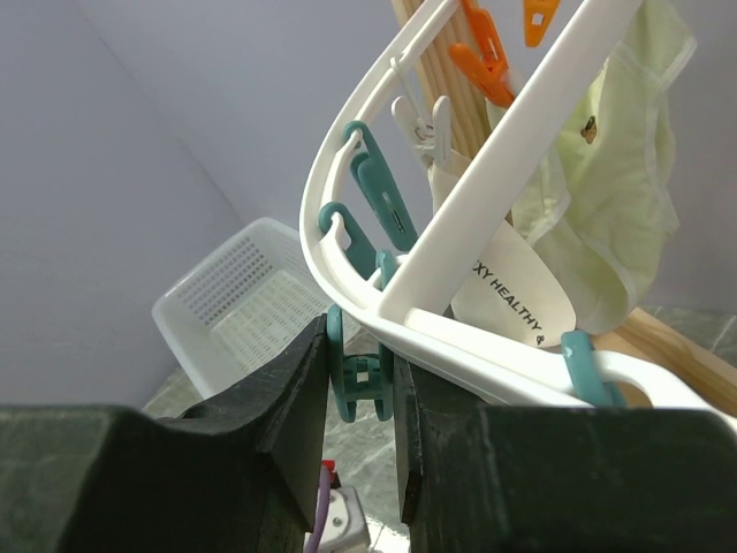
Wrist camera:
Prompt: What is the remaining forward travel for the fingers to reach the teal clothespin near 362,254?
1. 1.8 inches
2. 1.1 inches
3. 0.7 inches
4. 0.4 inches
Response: 2

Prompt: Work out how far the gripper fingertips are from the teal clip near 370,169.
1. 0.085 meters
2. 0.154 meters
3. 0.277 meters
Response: 1

